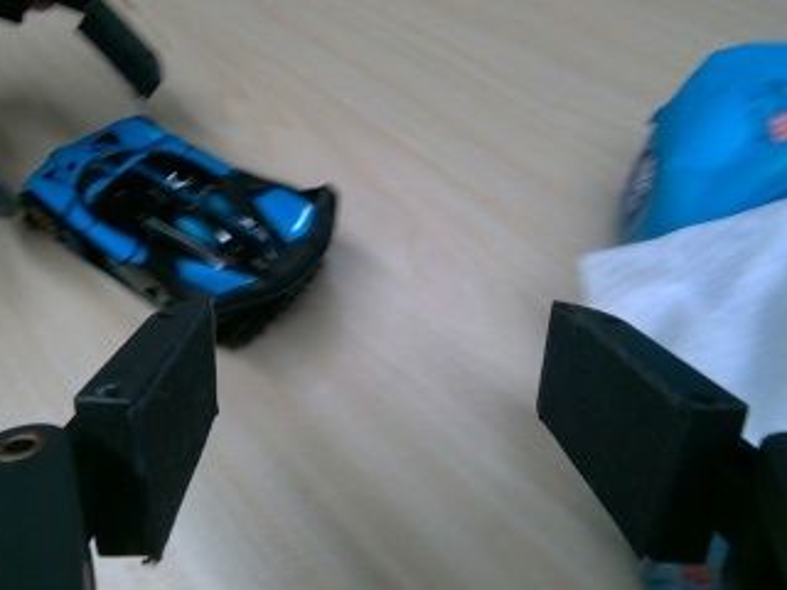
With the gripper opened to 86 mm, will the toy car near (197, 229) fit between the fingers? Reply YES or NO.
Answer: YES
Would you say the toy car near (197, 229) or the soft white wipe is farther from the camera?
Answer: toy car
